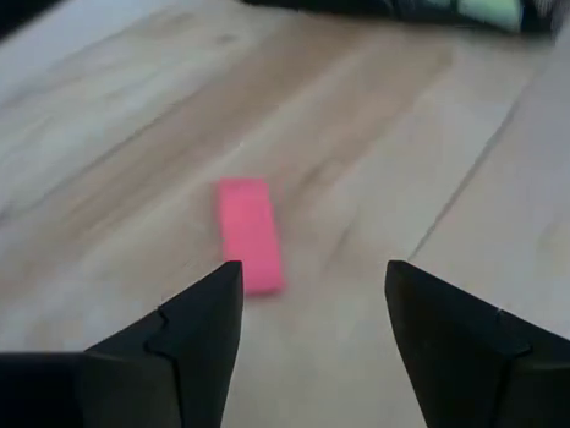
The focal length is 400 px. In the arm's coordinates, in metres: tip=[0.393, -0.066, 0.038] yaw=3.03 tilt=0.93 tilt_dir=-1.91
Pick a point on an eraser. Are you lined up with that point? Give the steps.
Eraser: at (252, 234)
Going straight down, the gripper lands at: (274, 323)
Offset right in the image ≈ -0.010 m
Offset up in the image ≈ 0.034 m
Image right, in the arm's axes = (cos(yaw), sin(yaw)) = (cos(3.03), sin(3.03)) = (-0.994, 0.111)
Image up, in the arm's axes = (-sin(yaw), cos(yaw)) = (-0.111, -0.994)
Move = offset right · image right + offset up · image up = -0.010 · (-0.994, 0.111) + 0.034 · (-0.111, -0.994) = (0.006, -0.035) m
New position = tip + move = (0.393, -0.066) + (0.006, -0.035) = (0.399, -0.101) m
Length of the move = √(0.006² + (-0.035)²) = 0.036 m
Lined up (within 0.02 m)? 0.036 ≥ 0.02, so no
